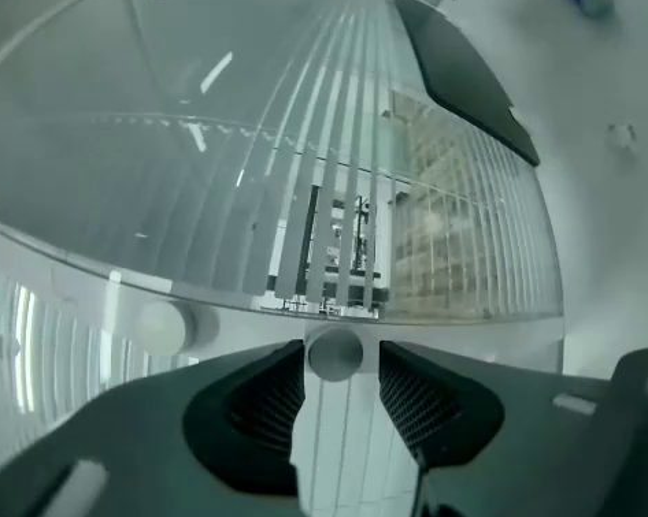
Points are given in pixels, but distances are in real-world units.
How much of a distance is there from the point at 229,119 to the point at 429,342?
10.42 inches

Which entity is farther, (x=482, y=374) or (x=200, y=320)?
(x=200, y=320)

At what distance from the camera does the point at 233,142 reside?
164 millimetres

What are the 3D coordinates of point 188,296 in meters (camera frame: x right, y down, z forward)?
(-0.096, 0.027, 0.133)

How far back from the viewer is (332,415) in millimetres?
127

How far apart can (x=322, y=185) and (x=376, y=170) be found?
5.8 centimetres

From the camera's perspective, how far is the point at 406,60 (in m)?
0.240

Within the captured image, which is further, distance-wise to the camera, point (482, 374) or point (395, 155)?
point (395, 155)

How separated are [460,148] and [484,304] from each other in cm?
19.7

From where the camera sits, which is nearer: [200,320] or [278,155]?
[200,320]

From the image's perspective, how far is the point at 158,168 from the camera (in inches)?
5.74

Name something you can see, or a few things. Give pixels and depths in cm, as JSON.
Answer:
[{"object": "small round knob", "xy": [334, 357], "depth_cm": 10.8}]

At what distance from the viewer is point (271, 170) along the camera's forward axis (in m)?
0.165

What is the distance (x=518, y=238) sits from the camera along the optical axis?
205 mm

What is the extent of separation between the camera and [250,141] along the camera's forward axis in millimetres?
168

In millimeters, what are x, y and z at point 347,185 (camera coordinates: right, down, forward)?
(20, -65, 175)

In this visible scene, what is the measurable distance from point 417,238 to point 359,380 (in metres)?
0.129

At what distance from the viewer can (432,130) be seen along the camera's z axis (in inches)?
8.34
